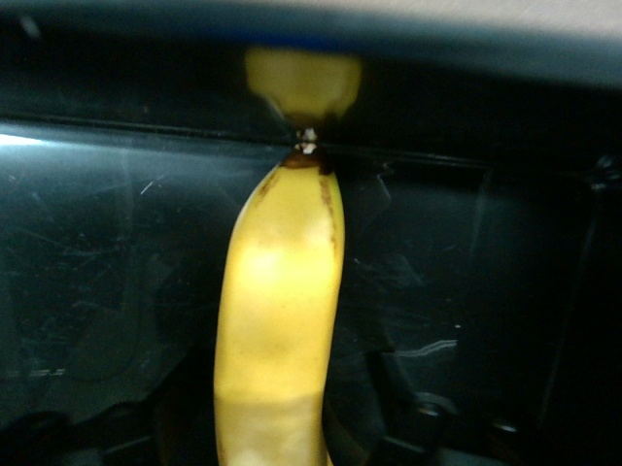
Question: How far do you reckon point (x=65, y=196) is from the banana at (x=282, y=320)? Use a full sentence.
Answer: In the real scene, point (x=65, y=196) and the banana at (x=282, y=320) are separated by 0.095 metres, point to point.

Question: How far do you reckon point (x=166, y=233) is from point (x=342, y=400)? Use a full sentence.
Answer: In the real scene, point (x=166, y=233) and point (x=342, y=400) are separated by 0.094 metres, point to point.

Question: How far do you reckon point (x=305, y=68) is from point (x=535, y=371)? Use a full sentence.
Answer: In the real scene, point (x=305, y=68) and point (x=535, y=371) are separated by 0.144 metres, point to point.

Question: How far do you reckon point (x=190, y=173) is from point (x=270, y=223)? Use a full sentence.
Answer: In the real scene, point (x=190, y=173) and point (x=270, y=223) are separated by 0.049 metres, point to point.

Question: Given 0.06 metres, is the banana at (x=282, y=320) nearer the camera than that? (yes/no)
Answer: No

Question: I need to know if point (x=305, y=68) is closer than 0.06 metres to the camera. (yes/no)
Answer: No

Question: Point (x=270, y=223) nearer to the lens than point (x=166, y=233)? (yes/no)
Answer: Yes

